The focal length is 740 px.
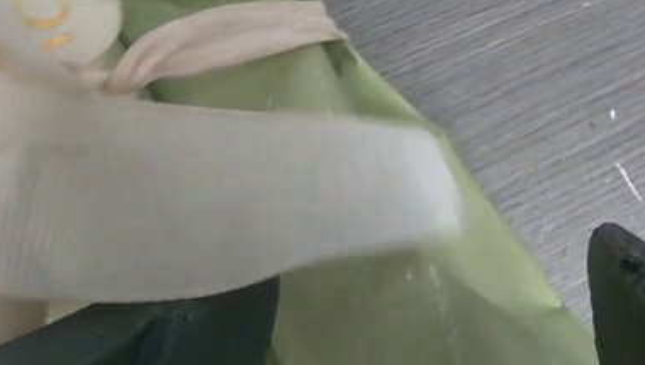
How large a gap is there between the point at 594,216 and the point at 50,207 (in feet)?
0.631

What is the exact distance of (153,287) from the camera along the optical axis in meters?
0.109

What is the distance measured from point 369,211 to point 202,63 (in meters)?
0.047

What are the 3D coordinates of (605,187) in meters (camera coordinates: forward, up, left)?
(0.247, -0.002, -0.100)

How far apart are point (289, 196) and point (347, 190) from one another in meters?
0.014

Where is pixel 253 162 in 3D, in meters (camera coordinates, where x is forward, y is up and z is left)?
(0.121, 0.003, 0.010)

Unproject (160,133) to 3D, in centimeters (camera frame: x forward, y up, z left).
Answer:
(11.2, 0.7, 2.3)

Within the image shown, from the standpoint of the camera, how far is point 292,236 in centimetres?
12.4

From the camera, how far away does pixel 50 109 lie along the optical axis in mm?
106

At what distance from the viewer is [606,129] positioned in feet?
0.817

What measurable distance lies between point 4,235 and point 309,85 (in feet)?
0.291

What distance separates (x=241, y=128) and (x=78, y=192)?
0.026m

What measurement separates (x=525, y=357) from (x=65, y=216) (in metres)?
0.111

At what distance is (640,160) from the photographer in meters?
0.248

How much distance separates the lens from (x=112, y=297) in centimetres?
10.6

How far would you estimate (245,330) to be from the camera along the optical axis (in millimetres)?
129

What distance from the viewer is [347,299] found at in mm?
171

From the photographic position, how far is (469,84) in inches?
9.86
